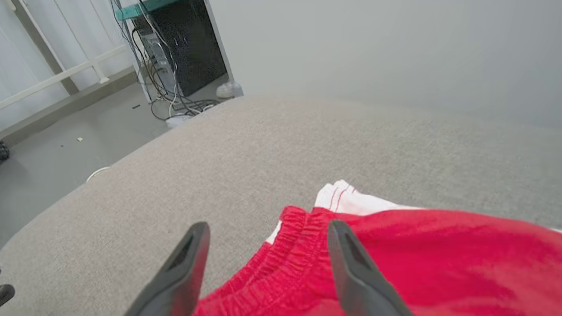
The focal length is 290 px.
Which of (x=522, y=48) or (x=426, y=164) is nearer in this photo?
(x=426, y=164)

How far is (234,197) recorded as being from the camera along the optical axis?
0.907ft

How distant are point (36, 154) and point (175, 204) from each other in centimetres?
187.6

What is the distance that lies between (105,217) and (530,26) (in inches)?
25.16

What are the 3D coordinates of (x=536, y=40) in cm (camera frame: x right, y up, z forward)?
(37.9, 17.3, 47.6)

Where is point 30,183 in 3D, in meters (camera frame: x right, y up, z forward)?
(-1.204, -0.117, 1.334)

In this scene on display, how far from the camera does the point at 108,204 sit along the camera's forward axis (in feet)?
1.107

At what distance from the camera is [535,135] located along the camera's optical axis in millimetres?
255

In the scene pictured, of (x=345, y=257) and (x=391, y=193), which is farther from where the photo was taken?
(x=391, y=193)

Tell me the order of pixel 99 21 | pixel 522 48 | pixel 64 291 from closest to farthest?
pixel 64 291, pixel 522 48, pixel 99 21

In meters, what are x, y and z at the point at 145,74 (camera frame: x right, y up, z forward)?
(-0.773, 0.472, 1.722)

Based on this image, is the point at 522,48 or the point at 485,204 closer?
the point at 485,204

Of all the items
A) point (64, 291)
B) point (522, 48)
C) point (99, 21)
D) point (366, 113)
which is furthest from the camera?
point (99, 21)

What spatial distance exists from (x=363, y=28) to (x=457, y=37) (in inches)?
7.06

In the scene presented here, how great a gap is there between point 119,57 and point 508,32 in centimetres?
237.1

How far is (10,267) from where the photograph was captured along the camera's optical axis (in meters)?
0.307

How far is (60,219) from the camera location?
1.149 ft

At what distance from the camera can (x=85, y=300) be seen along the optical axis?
0.224 metres

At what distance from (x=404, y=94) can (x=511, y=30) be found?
0.203 metres

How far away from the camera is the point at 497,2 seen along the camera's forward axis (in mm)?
488

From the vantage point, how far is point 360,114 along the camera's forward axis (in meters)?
0.356

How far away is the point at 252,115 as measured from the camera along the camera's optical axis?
0.434 m

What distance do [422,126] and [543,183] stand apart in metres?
0.115
